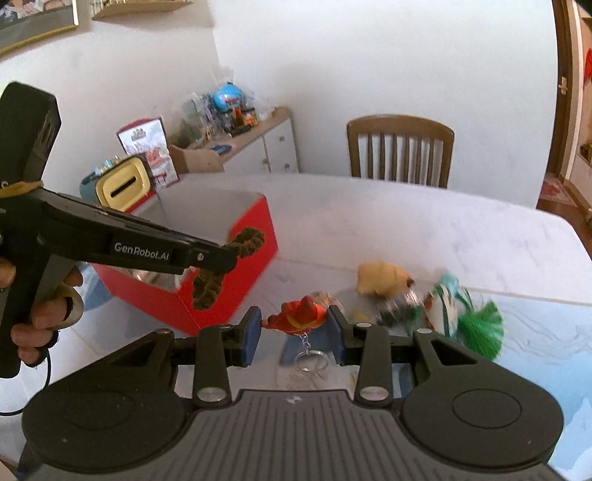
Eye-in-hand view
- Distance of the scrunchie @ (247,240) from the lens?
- From the lens, the scrunchie @ (247,240) is about 21.8cm away.
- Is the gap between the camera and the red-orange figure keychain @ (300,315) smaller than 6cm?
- No.
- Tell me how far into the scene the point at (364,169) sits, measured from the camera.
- The z-distance from the camera to the point at (364,169) is 118.4cm.
